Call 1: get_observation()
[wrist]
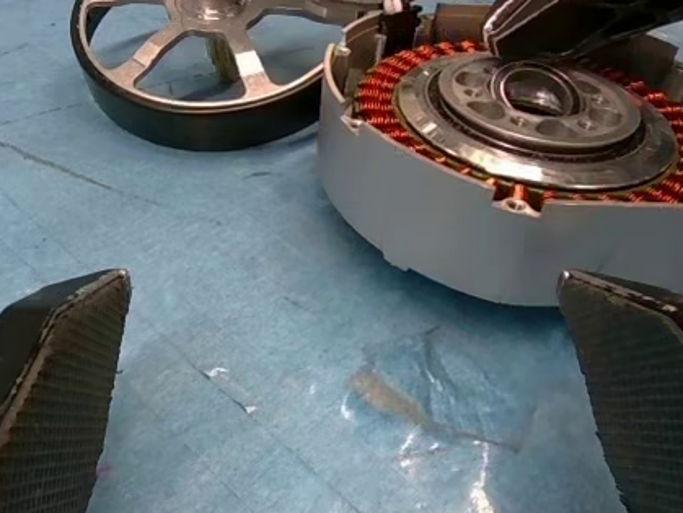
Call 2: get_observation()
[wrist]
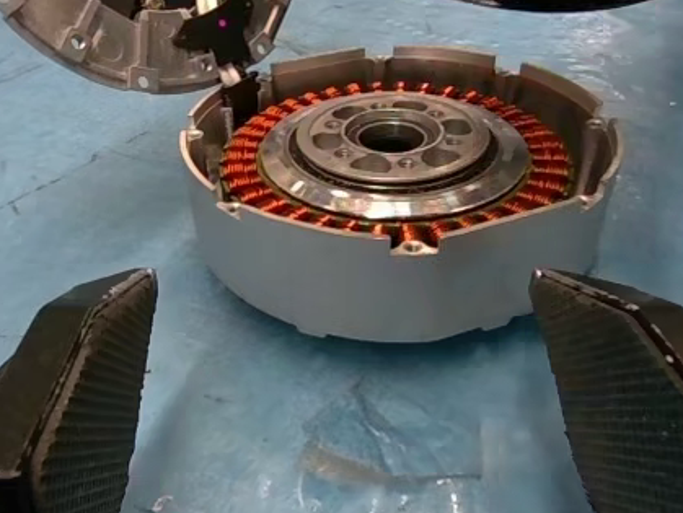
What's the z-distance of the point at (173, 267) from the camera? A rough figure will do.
154 mm
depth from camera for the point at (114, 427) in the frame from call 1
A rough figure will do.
106 mm
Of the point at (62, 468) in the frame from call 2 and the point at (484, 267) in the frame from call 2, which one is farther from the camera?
The point at (484, 267) in the frame from call 2
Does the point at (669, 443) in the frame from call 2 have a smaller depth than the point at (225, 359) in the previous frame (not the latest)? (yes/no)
Yes
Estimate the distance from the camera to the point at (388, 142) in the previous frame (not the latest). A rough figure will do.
115 mm
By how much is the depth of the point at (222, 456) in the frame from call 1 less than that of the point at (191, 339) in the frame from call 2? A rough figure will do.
30 mm
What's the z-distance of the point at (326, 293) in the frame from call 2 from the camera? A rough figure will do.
117 mm
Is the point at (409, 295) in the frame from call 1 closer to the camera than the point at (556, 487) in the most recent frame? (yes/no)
No
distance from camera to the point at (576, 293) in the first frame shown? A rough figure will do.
99 mm
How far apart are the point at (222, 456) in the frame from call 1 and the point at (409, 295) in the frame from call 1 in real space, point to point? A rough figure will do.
52 mm
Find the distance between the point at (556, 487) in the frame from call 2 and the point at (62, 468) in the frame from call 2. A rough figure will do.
80 mm
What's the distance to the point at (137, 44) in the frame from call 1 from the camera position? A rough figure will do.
211 mm
